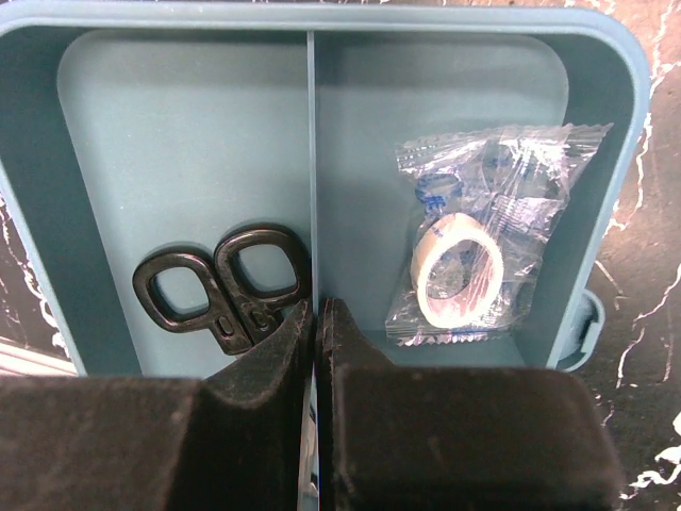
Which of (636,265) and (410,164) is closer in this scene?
(410,164)

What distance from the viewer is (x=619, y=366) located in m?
0.302

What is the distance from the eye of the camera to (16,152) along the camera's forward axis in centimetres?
10.3

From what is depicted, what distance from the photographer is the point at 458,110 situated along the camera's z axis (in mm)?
112

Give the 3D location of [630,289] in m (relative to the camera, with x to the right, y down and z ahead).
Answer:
(0.194, 0.020, 0.277)

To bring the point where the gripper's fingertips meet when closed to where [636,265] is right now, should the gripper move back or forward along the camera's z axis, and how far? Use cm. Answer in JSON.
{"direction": "forward", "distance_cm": 12.1}

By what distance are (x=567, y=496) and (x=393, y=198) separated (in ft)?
0.339

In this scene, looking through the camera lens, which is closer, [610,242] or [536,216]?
[536,216]

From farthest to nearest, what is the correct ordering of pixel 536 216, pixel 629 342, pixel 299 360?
pixel 629 342, pixel 536 216, pixel 299 360

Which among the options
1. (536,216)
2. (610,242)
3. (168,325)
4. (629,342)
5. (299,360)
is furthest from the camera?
(629,342)

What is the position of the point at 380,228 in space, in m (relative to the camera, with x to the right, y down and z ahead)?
(0.012, -0.010, 0.131)

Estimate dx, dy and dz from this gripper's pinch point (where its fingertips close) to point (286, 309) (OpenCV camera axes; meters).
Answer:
(-0.012, 0.001, 0.004)

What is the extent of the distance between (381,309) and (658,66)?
8.35 inches

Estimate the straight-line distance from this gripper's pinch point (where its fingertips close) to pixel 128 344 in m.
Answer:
0.074

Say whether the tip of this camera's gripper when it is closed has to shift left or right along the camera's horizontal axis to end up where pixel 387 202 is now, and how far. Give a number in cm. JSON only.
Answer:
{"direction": "right", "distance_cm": 2.2}

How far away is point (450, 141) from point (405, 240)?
0.034m

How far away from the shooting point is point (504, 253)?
13.0cm

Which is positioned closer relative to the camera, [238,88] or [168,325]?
[238,88]

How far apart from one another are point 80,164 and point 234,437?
111mm

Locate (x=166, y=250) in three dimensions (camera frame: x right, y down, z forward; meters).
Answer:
(-0.058, -0.003, 0.139)

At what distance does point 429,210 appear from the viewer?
0.412 ft

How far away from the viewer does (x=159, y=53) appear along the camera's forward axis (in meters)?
0.108

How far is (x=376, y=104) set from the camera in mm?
112

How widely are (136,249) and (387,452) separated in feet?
0.431

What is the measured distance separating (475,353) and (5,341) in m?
0.544

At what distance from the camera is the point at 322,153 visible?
4.69 inches

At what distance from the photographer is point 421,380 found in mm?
33
